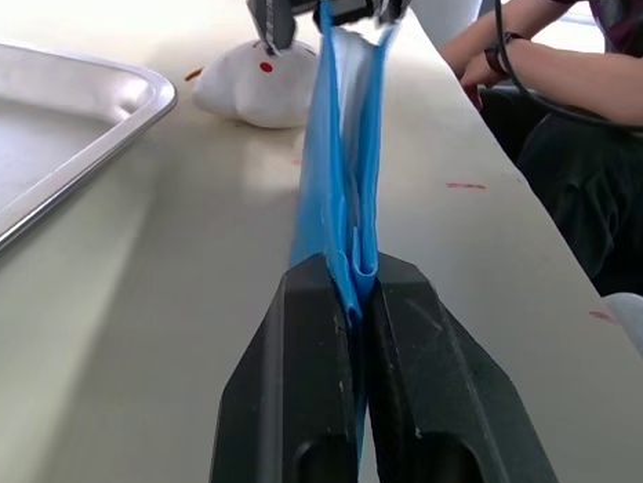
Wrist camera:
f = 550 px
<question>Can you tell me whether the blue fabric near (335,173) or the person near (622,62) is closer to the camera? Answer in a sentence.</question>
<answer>Of the blue fabric near (335,173) and the person near (622,62), the lower depth value goes to the blue fabric.</answer>
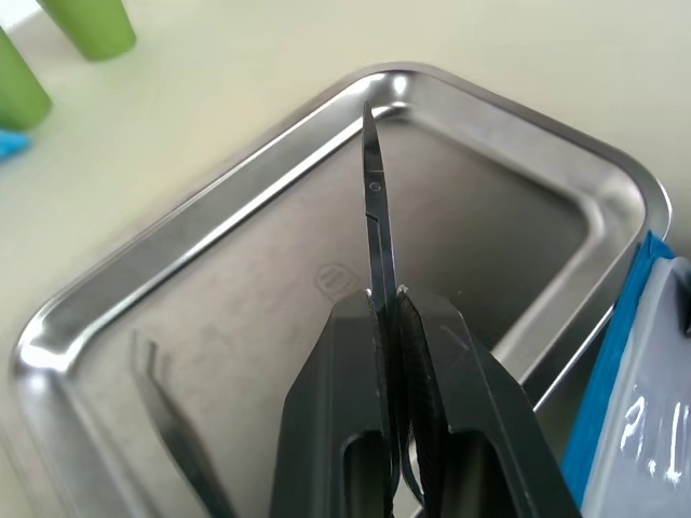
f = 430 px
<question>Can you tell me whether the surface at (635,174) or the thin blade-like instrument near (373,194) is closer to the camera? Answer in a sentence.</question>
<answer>Of the surface at (635,174) and the thin blade-like instrument near (373,194), the lower depth value goes to the thin blade-like instrument near (373,194).</answer>
